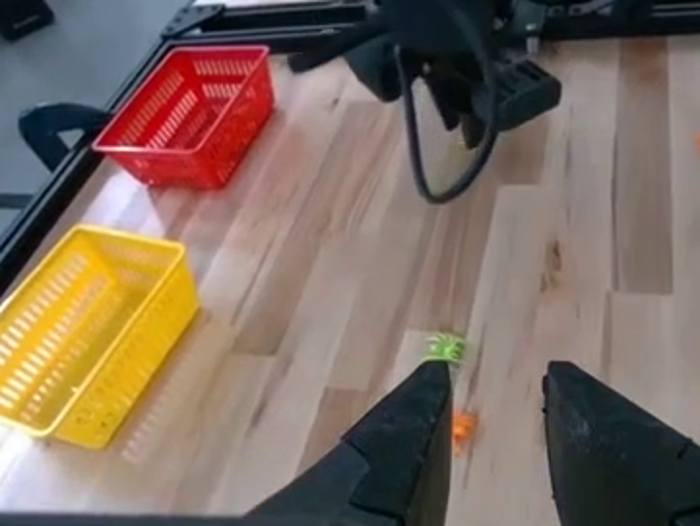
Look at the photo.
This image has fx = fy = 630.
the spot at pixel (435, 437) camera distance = 0.077 meters
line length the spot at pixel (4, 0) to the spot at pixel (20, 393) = 3.166 meters
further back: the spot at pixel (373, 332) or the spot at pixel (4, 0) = the spot at pixel (4, 0)
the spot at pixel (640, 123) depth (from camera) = 0.499 meters
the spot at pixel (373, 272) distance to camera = 0.479 meters
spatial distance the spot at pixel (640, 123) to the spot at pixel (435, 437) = 0.502 meters
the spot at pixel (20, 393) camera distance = 0.487 meters
